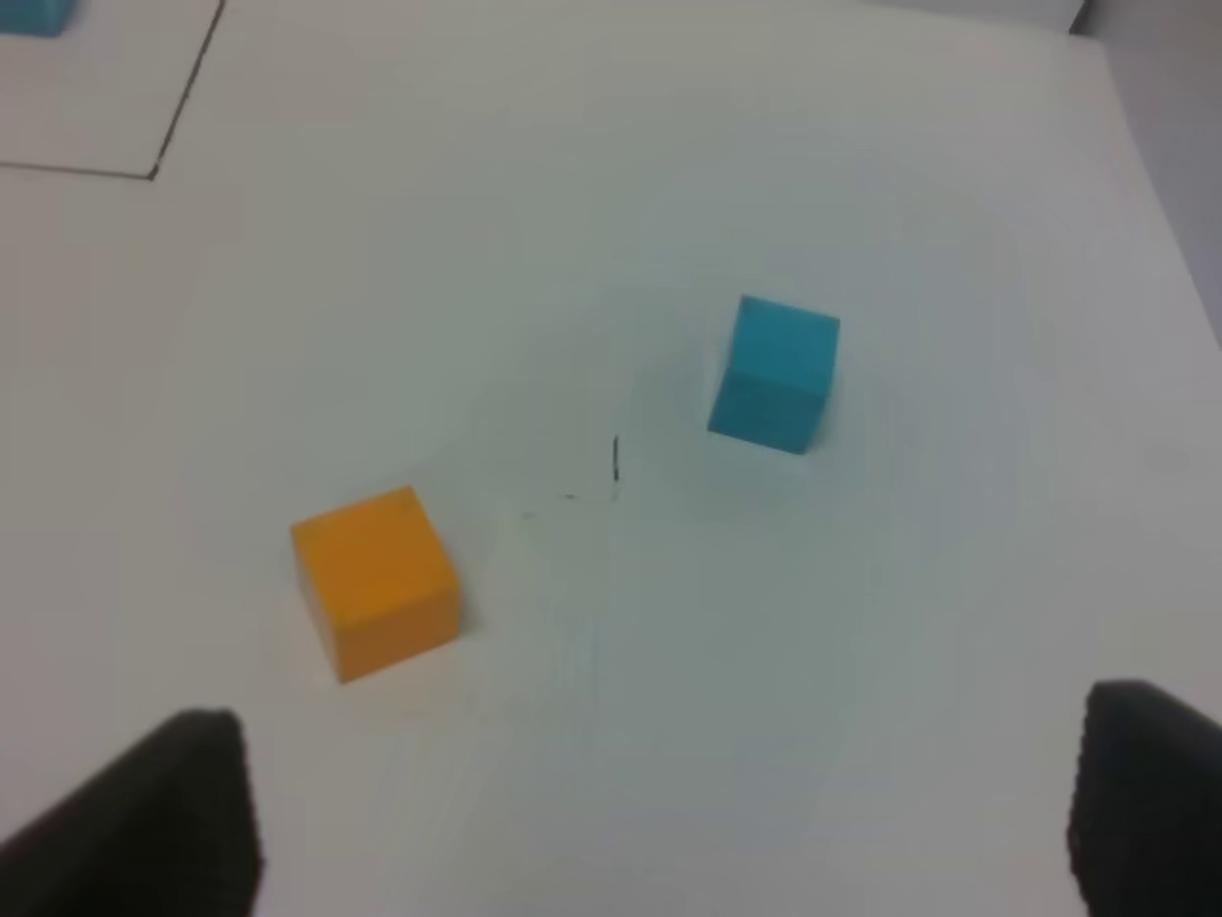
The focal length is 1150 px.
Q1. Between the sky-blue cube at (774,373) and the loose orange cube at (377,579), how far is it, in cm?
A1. 17.0

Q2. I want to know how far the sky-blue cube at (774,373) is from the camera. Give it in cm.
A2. 43.4

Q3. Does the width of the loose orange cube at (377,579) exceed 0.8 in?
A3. Yes.

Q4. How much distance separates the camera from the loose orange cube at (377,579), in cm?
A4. 35.7

